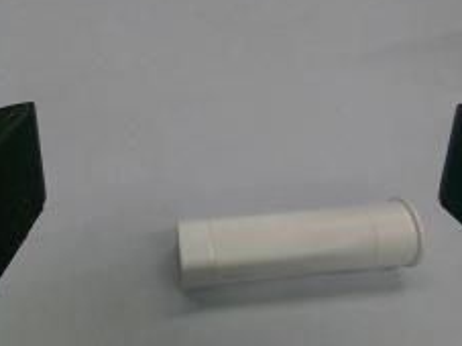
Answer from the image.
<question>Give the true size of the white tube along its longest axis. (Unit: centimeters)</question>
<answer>It comes to about 8.9 centimeters.</answer>
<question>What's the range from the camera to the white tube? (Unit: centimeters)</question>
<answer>Depth: 15.8 centimeters.</answer>
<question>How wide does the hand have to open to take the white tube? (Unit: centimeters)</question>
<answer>About 2.3 centimeters.</answer>
